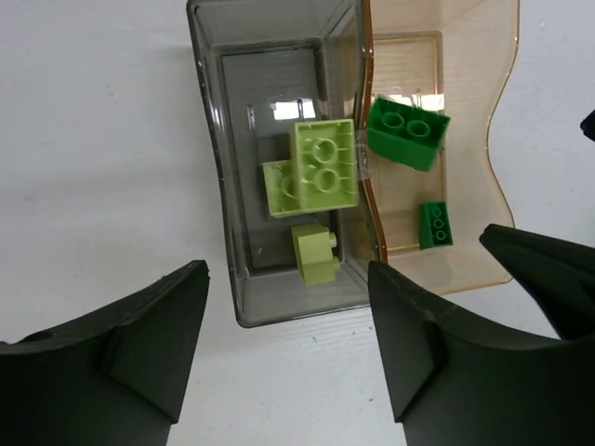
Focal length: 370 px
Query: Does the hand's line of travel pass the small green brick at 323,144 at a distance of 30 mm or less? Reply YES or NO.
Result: YES.
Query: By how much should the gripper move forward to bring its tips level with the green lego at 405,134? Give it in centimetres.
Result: 10.2 cm.
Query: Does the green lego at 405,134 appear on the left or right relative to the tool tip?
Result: Right.
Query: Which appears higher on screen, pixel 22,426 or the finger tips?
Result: The finger tips.
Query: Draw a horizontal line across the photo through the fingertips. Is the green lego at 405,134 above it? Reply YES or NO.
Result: YES.
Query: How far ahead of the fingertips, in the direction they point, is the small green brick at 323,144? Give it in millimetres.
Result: 76 mm.
